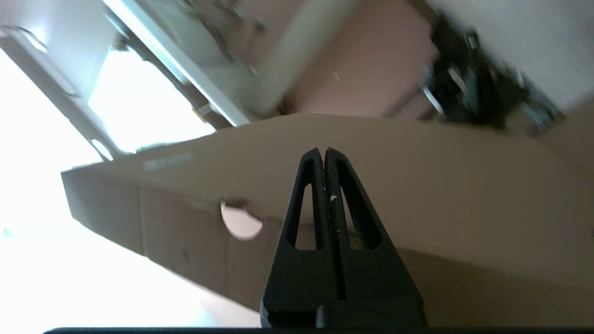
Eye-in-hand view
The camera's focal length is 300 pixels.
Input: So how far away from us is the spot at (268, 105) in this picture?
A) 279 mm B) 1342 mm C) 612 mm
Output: B
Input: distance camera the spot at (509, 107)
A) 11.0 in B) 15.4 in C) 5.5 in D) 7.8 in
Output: B
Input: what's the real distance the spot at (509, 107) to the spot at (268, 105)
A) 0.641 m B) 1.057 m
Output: B
